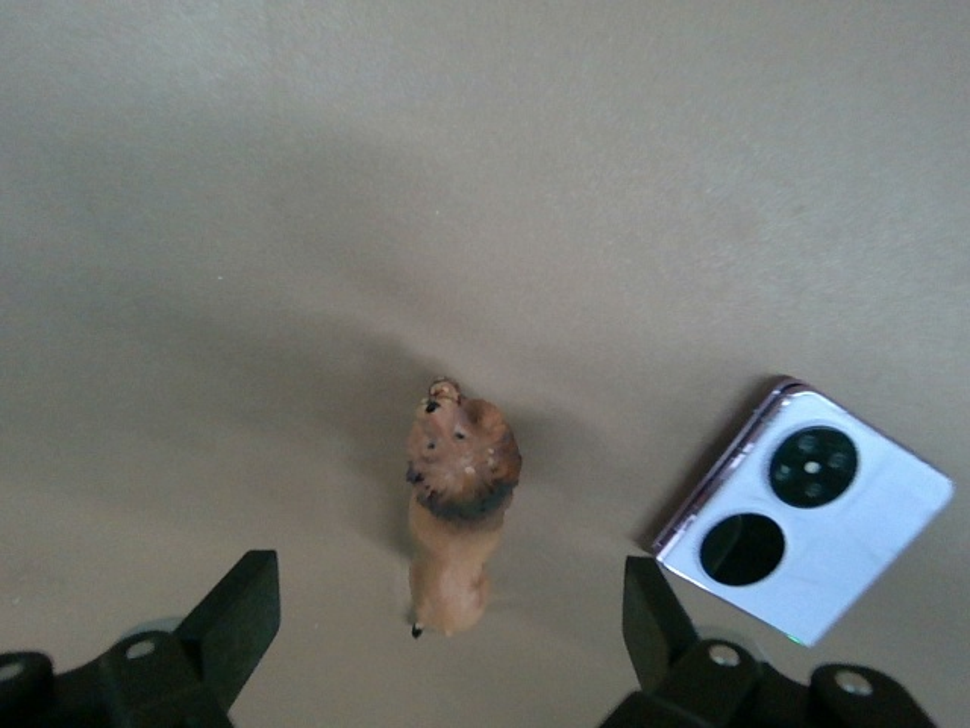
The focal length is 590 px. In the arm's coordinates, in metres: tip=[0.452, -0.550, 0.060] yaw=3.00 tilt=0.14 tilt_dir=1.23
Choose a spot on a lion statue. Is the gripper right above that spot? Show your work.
Lion statue: at (456, 517)
Going straight down, the gripper lands at: (456, 570)
Gap right in the picture ≈ 0.003 m
Gap up in the picture ≈ 0.025 m
Picture right, in the arm's axes = (cos(yaw), sin(yaw)) = (cos(3.00), sin(3.00)) = (-0.990, 0.141)
Picture up, in the arm's axes = (-sin(yaw), cos(yaw)) = (-0.141, -0.990)
Move = gap right × picture right + gap up × picture up = 0.003 × (-0.990, 0.141) + 0.025 × (-0.141, -0.990) = (-0.006, -0.024) m
New position = tip + move = (0.452, -0.550) + (-0.006, -0.024) = (0.446, -0.574) m
Length of the move = √((-0.006)² + (-0.024)²) = 0.025 m
Lined up (within 0.02 m)? 0.025 ≥ 0.02, so no
